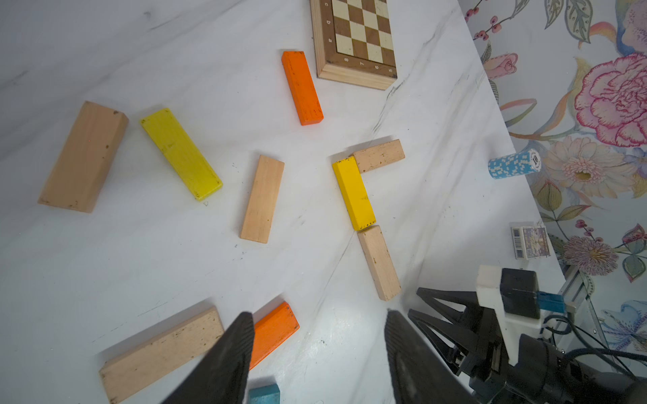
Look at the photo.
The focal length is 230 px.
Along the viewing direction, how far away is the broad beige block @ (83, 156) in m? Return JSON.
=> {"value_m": 0.192}
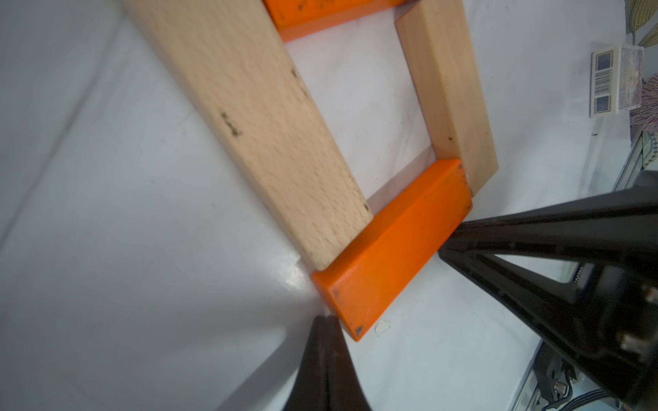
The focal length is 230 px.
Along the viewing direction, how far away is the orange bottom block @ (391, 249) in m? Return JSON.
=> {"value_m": 0.095}
